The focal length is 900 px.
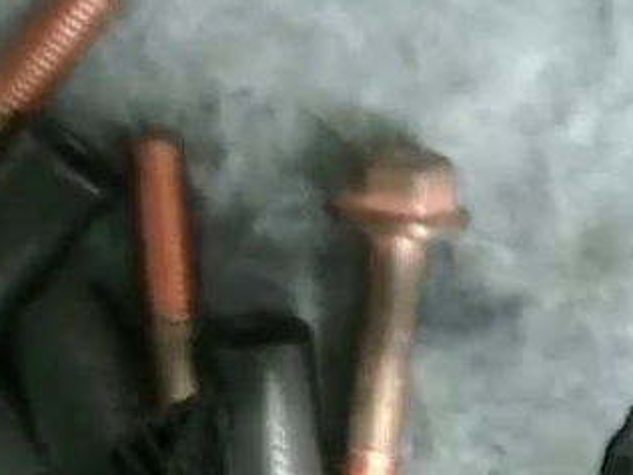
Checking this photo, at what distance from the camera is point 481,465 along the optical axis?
146 mm

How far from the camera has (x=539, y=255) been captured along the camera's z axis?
0.454 feet

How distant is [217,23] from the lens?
137 mm

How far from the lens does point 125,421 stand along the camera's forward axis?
5.11 inches

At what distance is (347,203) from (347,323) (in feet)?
0.070

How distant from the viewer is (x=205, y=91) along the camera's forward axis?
0.139 m

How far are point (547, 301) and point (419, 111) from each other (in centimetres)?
3.5

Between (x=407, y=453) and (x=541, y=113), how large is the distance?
0.058 meters

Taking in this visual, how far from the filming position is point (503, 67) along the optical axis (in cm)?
13.4

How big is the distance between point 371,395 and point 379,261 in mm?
21

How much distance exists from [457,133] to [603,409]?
0.161 ft

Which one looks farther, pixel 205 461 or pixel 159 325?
pixel 159 325

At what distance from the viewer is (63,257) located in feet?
0.446

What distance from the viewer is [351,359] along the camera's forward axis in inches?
5.70

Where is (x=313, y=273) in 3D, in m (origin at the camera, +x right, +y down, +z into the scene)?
(0.000, 0.006, 0.143)

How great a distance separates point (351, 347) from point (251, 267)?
0.068 feet

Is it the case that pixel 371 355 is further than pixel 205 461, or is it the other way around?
pixel 371 355

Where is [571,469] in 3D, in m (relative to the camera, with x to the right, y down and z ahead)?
(0.041, 0.037, 0.145)

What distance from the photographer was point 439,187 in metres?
0.131

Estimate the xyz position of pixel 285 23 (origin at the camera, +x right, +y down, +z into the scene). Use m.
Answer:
(-0.005, -0.032, 0.136)
